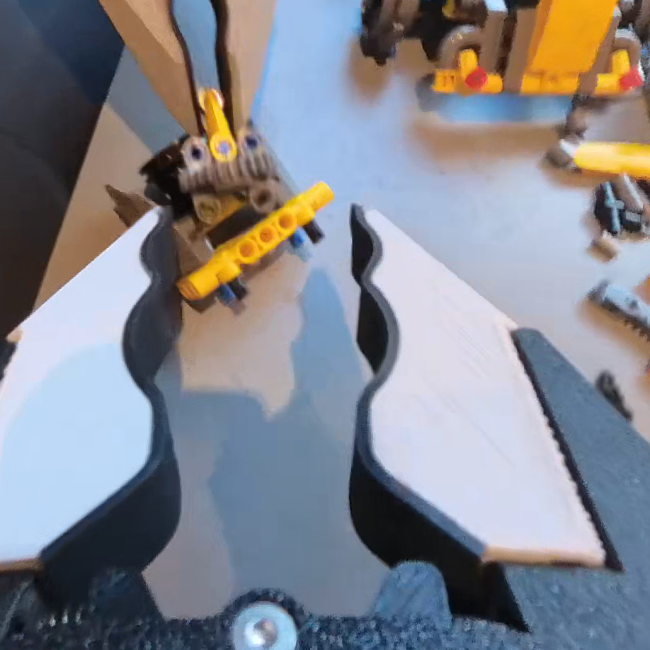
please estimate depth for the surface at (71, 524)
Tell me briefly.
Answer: 6.5cm, roughly.
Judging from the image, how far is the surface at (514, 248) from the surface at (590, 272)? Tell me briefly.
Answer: That's roughly 3.0cm.
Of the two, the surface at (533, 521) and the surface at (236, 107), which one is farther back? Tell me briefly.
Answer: The surface at (236, 107) is deeper.
